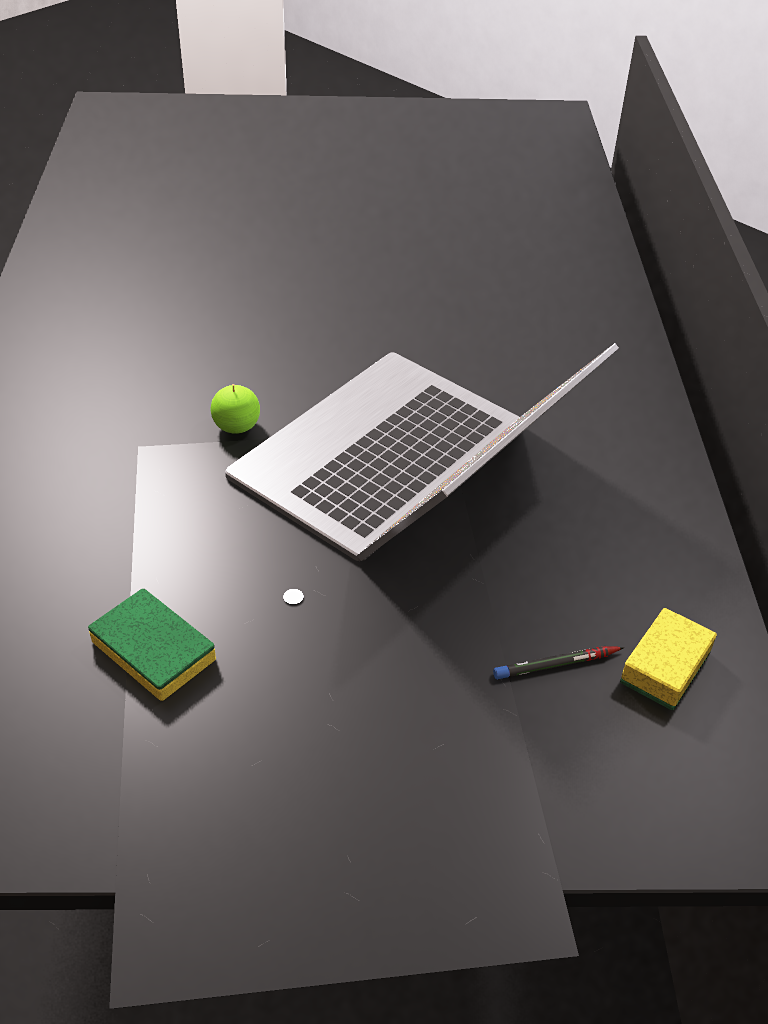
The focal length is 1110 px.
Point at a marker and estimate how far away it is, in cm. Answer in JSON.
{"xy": [554, 661], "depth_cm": 110.9}
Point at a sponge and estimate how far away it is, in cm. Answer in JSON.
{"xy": [152, 643], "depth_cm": 109.4}
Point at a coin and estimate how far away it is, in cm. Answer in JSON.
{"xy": [293, 597], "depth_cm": 117.1}
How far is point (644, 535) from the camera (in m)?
1.254
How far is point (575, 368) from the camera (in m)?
1.473
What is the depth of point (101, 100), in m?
2.007
